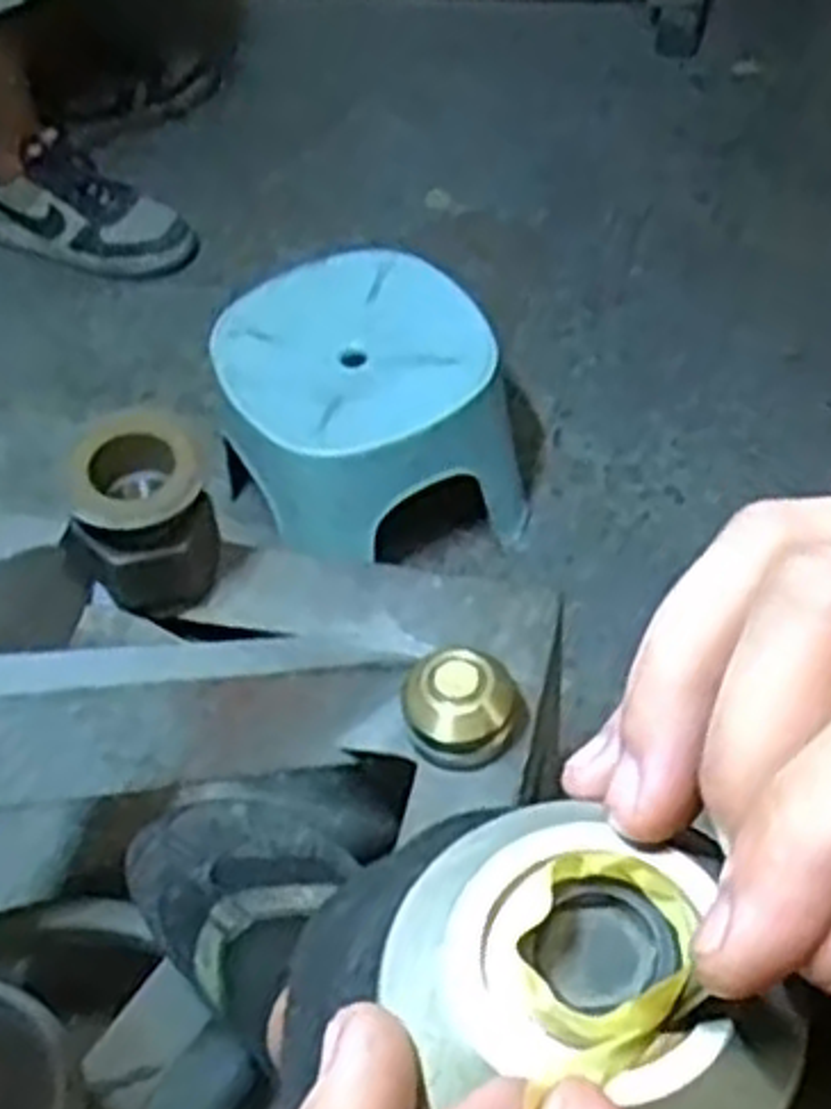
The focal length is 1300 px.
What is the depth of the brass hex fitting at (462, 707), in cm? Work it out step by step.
Edge pixels: (400, 707), (525, 707)
Actual size: about 6.9 cm
Apparent size = 525 - 400 = 125 px
Depth = focal length * actual size / apparent size = 1300 * 6.9 / 125 = 71.8 cm
